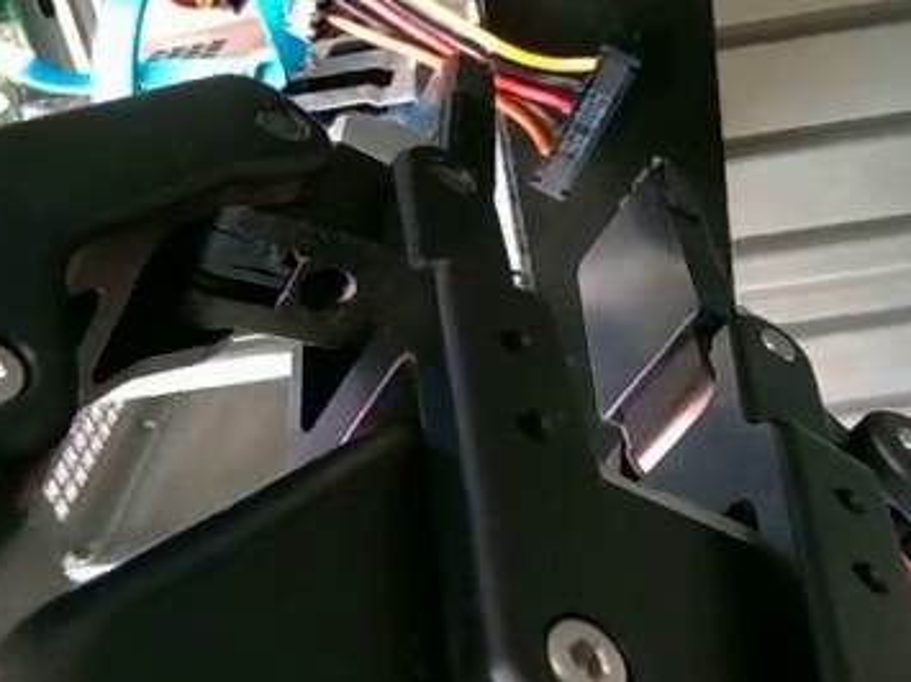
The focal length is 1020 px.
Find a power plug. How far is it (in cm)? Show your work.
Location: (568, 126)
Opposite edges: (548, 193), (625, 54)
Apparent size = √((625 - 548)² + (193 - 54)²) = 159 px
Physical size ≈ 2.4 cm
Depth = focal length × physical size / apparent size = 1020 × 2.4 / 159 = 15.4 cm
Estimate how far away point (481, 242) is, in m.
0.112
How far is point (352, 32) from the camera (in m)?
0.161
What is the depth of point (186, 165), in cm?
9.9
